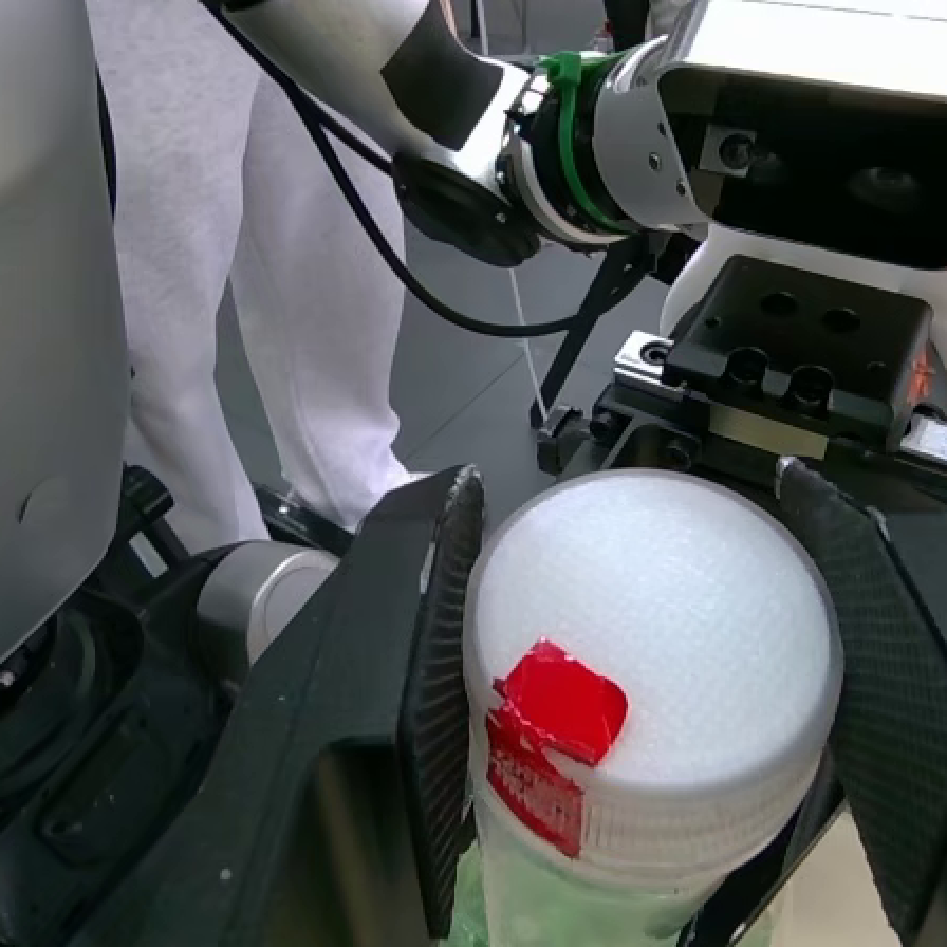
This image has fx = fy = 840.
width of the cap at (652,641) in scene: 1.4 in.
